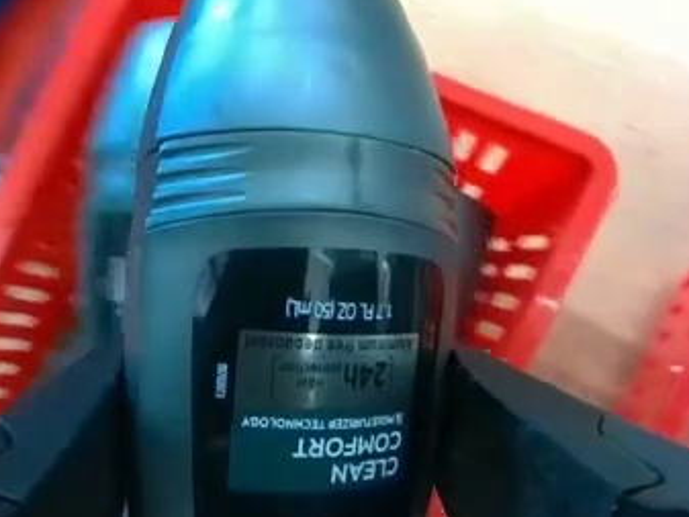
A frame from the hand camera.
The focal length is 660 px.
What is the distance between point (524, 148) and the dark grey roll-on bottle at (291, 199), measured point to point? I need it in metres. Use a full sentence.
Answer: The actual distance between point (524, 148) and the dark grey roll-on bottle at (291, 199) is close to 0.078 metres.
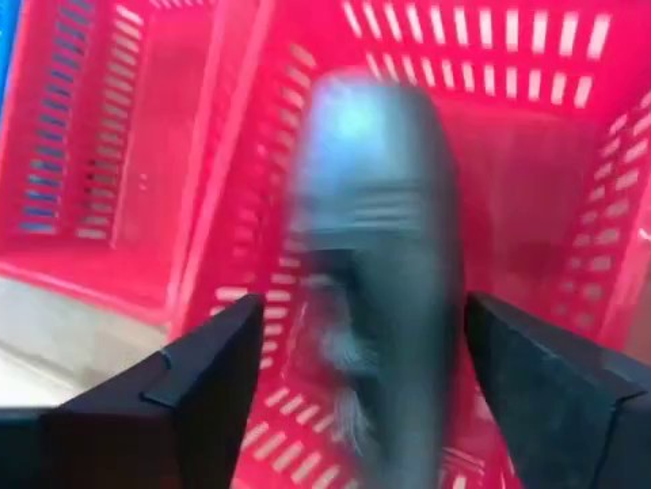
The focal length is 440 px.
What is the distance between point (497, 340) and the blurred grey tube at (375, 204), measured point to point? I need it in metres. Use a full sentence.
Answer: The actual distance between point (497, 340) and the blurred grey tube at (375, 204) is close to 0.045 metres.
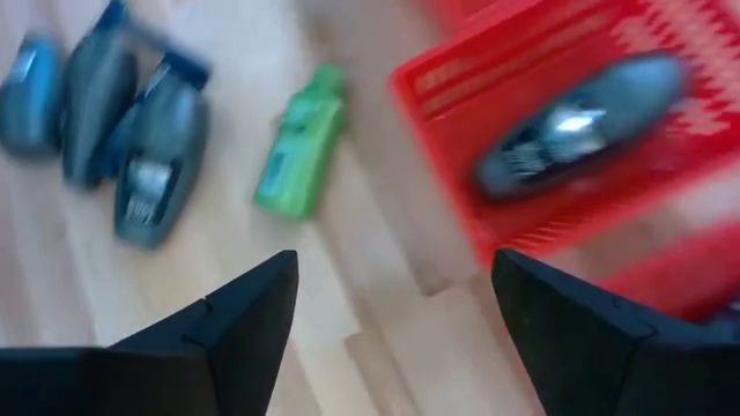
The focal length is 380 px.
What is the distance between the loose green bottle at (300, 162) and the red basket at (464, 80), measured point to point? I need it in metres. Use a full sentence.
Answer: The actual distance between the loose green bottle at (300, 162) and the red basket at (464, 80) is close to 0.107 metres.
